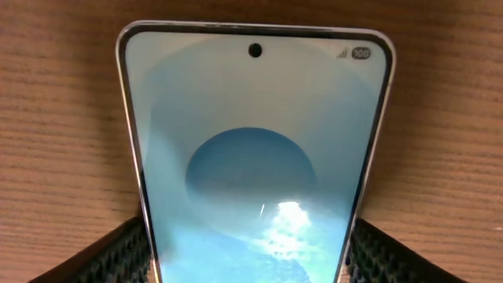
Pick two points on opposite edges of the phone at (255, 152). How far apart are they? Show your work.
Actual span ≈ 7.2 cm
Edges: (133, 152), (372, 152)
Apparent span = 372 - 133 = 239 px
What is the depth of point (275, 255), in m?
0.09
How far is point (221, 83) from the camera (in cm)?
6.8
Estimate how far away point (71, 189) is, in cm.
8.9
